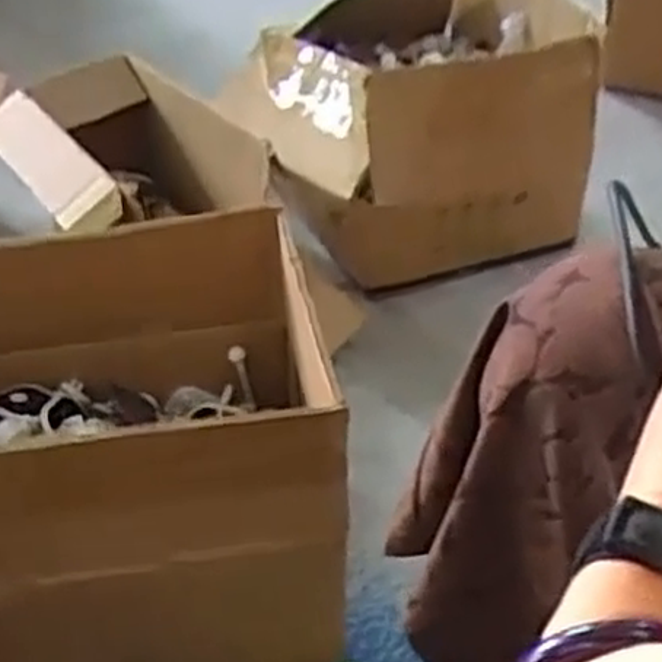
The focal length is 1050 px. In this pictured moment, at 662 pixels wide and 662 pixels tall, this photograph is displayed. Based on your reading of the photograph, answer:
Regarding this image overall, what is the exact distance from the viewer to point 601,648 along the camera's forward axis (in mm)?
302

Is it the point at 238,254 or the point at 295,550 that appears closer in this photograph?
the point at 295,550

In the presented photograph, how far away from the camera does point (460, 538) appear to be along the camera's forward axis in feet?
1.627

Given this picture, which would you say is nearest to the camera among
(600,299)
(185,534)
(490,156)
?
(600,299)

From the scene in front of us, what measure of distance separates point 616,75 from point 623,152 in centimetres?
13.8

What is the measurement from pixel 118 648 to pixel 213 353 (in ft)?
0.839

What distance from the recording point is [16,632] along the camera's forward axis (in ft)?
2.203

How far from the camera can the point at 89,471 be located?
0.604 metres

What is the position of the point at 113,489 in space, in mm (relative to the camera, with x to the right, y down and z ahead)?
(-130, 94, 616)

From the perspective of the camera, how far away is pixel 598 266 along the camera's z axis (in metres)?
0.459

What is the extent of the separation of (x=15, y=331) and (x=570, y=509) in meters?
0.494

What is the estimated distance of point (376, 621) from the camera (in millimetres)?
831

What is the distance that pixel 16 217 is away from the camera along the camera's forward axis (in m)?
1.317

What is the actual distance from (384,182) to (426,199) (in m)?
0.056

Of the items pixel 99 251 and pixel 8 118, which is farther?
pixel 8 118

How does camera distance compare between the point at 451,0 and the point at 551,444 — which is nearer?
the point at 551,444

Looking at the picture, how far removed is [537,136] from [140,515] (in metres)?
0.719

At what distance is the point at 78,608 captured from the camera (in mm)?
673

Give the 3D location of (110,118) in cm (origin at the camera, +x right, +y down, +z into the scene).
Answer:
(-24.8, -23.8, 117.0)

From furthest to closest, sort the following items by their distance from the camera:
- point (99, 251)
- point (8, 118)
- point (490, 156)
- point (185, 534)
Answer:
point (490, 156) → point (8, 118) → point (99, 251) → point (185, 534)

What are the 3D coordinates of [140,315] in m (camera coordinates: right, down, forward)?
(-0.149, -0.012, 0.813)

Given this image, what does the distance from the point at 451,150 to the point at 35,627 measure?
0.687m

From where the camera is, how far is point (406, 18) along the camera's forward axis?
4.609ft
